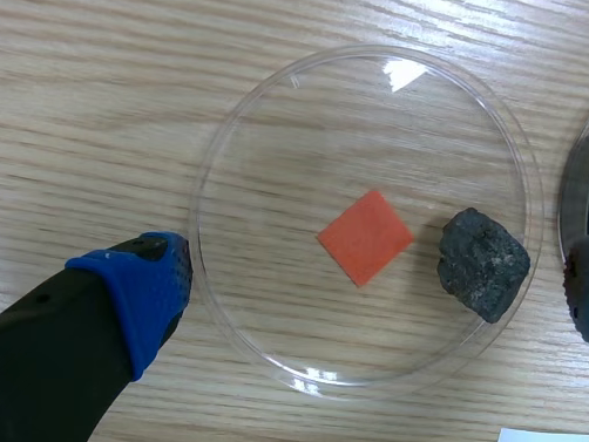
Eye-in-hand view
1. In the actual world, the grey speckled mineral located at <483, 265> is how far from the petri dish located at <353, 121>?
Straight-line distance, the grey speckled mineral located at <483, 265> to the petri dish located at <353, 121>: 2.0 inches.
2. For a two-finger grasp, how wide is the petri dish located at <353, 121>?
The petri dish located at <353, 121> is approximately 4.0 inches in width.
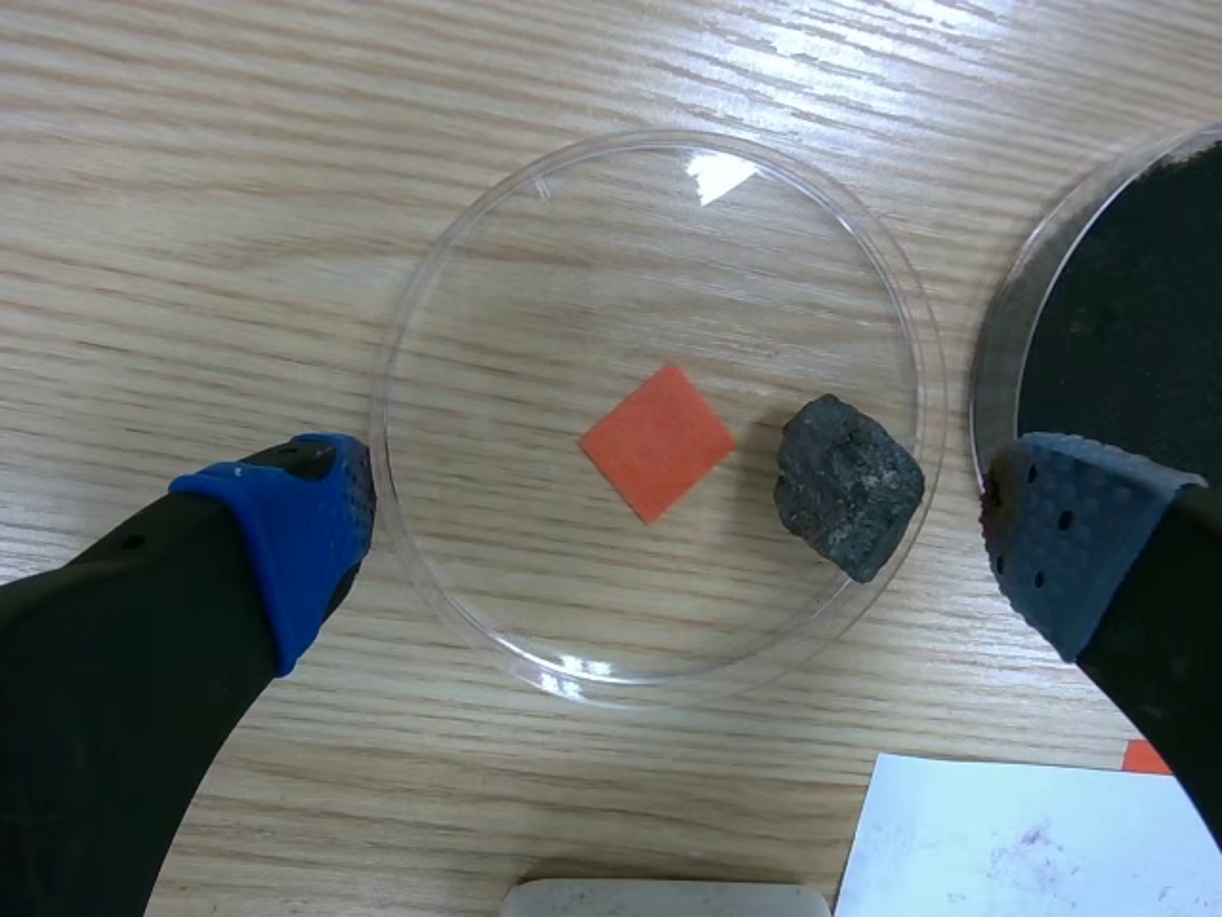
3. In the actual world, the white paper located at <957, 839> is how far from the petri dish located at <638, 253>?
Straight-line distance, the white paper located at <957, 839> to the petri dish located at <638, 253>: 5.5 inches.
